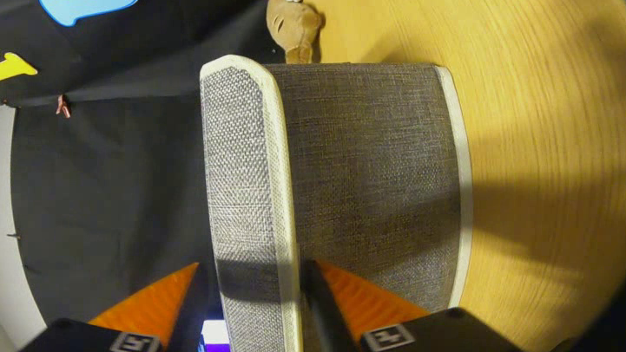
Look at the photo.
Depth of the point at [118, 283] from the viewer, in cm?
90.7 cm
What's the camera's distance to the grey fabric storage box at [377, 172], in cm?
15.9 cm
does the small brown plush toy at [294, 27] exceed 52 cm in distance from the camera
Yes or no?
no
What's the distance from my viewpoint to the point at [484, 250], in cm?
17.0 cm
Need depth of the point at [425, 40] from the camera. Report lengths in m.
0.195 m
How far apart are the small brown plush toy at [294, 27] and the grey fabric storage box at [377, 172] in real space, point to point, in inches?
13.4 in
